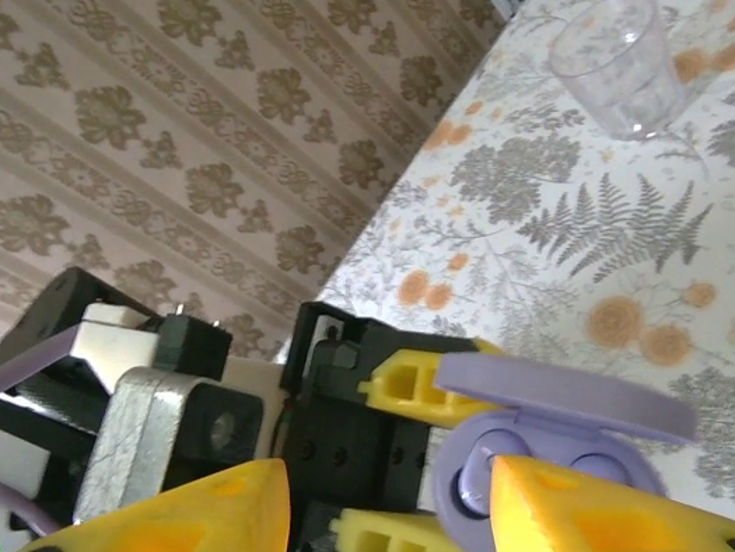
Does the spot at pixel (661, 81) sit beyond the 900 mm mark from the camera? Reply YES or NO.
NO
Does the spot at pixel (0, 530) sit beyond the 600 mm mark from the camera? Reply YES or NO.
NO
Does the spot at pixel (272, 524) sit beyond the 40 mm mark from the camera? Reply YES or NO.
YES
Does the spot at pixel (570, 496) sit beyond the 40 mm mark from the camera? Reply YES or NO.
YES
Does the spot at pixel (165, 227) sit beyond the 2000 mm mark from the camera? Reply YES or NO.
NO
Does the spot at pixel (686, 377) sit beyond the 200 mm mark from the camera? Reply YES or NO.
YES
